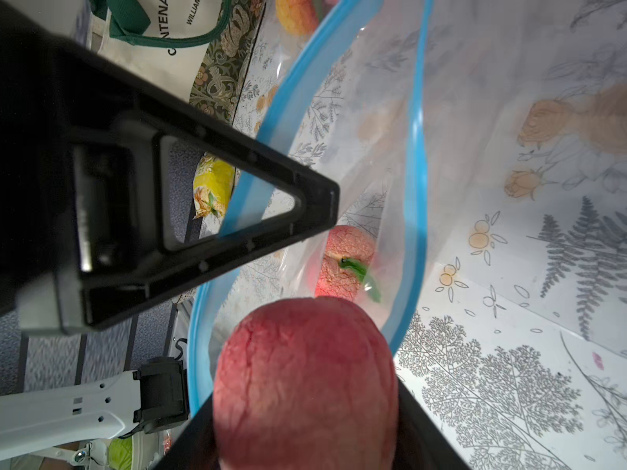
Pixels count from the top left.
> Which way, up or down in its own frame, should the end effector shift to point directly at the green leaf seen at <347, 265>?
Move down.
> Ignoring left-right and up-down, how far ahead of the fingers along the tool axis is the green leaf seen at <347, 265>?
Close to 5.7 in.
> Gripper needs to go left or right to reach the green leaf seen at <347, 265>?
Right!
